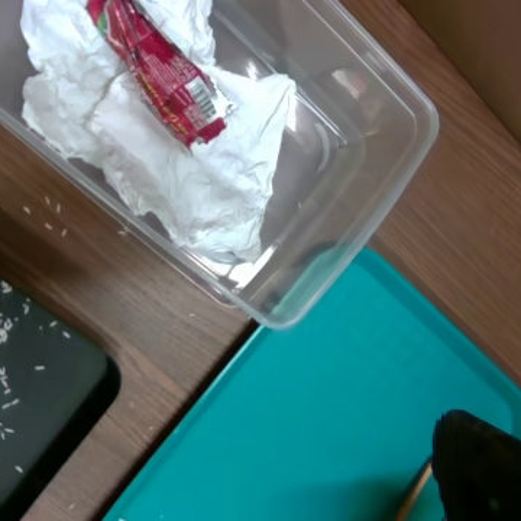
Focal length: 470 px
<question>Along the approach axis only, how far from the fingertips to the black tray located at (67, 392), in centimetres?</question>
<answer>about 21.9 centimetres</answer>
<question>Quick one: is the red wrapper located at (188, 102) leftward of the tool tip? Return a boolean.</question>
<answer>true</answer>
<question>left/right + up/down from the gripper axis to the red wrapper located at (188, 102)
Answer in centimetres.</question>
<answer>1.7 centimetres left, 2.6 centimetres up</answer>
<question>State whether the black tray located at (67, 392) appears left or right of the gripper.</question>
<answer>left</answer>
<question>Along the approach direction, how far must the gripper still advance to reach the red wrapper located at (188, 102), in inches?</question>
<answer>about 11.4 inches</answer>
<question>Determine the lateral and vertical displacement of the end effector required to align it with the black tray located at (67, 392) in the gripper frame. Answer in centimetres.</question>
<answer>11.5 centimetres left, 18.7 centimetres down</answer>
